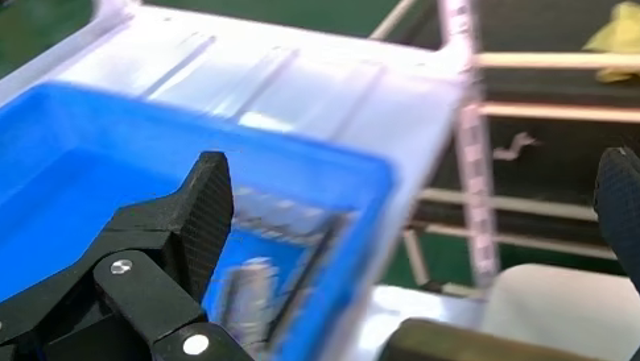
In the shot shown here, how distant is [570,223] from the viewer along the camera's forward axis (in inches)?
48.59

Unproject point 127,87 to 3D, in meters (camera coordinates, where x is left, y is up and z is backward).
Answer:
(0.226, 0.111, -0.697)

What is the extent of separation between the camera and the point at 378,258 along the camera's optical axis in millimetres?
428

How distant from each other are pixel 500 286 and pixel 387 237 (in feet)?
1.139

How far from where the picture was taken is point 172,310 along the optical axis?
9.9 centimetres

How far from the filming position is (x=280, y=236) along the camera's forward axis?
46.0cm

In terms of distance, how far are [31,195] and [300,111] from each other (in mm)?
262

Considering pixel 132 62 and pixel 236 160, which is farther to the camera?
pixel 132 62

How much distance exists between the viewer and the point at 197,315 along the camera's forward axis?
96 millimetres

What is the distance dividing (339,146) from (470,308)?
0.376m

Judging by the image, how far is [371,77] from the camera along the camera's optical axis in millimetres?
640

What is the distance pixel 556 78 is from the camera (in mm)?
1020

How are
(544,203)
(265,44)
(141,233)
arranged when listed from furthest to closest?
1. (544,203)
2. (265,44)
3. (141,233)

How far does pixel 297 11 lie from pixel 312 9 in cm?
10.5

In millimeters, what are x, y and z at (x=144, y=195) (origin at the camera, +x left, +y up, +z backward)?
(153, -12, -526)

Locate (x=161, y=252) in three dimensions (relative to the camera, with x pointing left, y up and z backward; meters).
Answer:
(0.031, -0.014, -0.119)

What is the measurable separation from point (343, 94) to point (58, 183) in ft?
0.955

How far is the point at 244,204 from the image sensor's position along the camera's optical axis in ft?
1.573

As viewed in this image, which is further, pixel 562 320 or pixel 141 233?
pixel 562 320

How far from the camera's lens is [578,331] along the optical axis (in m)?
0.658

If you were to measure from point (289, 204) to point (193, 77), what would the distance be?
0.954ft

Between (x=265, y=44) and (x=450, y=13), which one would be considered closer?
(x=450, y=13)

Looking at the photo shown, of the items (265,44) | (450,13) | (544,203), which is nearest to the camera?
(450,13)
